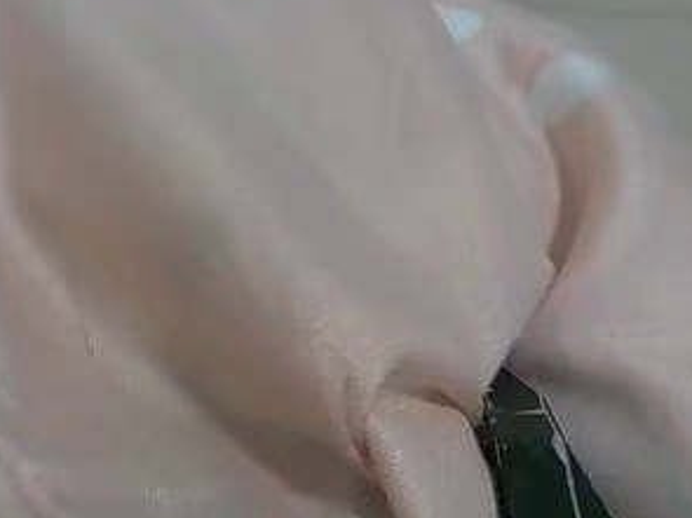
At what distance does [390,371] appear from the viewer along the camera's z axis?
85 millimetres

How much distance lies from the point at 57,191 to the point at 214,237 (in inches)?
0.95

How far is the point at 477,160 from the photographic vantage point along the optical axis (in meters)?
0.114

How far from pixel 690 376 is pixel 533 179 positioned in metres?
0.037

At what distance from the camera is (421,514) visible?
0.247 feet

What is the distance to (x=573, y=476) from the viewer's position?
0.081 meters

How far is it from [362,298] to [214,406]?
1.7 cm

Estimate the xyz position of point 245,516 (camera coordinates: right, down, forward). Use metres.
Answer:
(-0.009, 0.023, 0.085)

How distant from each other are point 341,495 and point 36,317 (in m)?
0.041

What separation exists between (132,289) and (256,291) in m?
0.017

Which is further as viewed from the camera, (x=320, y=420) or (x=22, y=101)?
(x=22, y=101)

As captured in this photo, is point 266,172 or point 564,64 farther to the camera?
point 564,64

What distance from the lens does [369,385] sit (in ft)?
0.271

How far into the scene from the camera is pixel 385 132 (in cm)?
11.3

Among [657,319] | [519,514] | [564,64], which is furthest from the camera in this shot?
[564,64]

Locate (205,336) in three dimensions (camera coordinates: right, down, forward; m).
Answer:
(-0.013, 0.007, 0.092)

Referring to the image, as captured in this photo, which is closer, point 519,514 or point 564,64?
point 519,514

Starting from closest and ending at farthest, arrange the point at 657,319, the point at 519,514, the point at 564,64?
the point at 519,514
the point at 657,319
the point at 564,64

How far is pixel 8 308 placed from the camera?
104mm

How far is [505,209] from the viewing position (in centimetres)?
11.0

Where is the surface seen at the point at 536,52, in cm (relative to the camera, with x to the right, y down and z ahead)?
(2.9, -3.2, 14.8)

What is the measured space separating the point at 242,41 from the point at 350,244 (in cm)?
3.7

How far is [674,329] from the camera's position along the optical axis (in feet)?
0.338
